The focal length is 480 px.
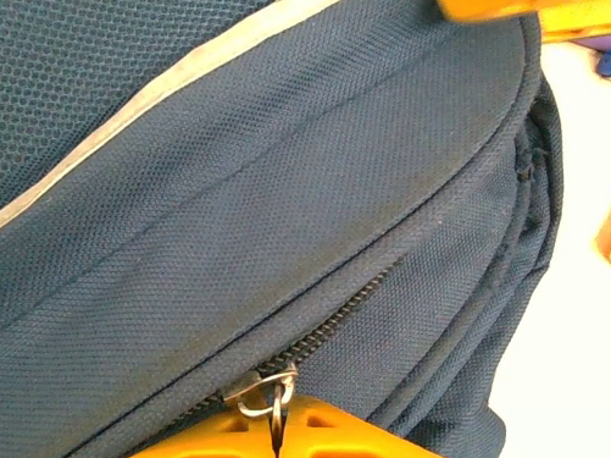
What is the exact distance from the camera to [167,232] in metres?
0.094

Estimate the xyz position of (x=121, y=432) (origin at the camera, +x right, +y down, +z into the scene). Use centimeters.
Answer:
(-3.1, 3.4, 7.6)

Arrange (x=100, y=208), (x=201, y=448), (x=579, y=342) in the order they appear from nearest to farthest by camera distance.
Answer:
(x=201, y=448)
(x=100, y=208)
(x=579, y=342)

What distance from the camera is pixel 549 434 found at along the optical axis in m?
0.196

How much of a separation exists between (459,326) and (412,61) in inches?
2.93

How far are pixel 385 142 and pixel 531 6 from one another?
1.34 inches

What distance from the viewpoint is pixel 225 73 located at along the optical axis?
0.102 metres

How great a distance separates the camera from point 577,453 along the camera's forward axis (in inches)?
7.72

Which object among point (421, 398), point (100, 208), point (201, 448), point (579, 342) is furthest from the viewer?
point (579, 342)

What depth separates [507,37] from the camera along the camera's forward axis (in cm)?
11.7

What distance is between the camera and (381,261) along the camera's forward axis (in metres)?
0.090

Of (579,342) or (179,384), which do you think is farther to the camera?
(579,342)

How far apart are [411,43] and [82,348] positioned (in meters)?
0.097

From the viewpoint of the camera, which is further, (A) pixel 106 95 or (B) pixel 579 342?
(B) pixel 579 342

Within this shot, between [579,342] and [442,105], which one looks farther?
[579,342]

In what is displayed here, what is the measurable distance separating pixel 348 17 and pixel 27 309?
3.65 inches

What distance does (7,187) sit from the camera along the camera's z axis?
9.4cm

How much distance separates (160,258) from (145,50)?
48mm

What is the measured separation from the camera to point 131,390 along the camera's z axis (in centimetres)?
7.8

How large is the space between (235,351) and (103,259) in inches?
1.39

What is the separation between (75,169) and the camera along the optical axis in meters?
0.095

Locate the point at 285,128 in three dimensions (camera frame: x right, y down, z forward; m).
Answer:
(-0.004, -0.021, 0.103)

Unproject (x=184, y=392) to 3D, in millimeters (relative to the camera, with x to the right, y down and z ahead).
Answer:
(-20, 28, 78)
